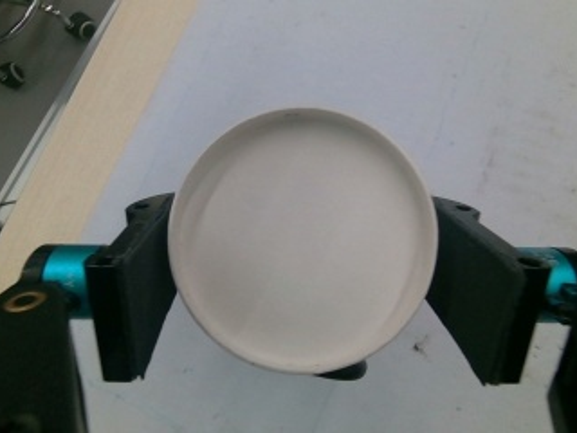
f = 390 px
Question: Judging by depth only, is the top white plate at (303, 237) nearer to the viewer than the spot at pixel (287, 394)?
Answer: yes

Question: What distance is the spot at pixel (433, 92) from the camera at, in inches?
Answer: I'd say 11.1 in.

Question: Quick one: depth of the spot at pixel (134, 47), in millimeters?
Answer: Roughly 318 mm.

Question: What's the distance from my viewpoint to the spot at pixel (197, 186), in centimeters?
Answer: 9.1 cm or so.

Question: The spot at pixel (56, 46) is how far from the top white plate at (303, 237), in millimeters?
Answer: ~1218 mm

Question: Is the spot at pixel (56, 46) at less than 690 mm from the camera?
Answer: no

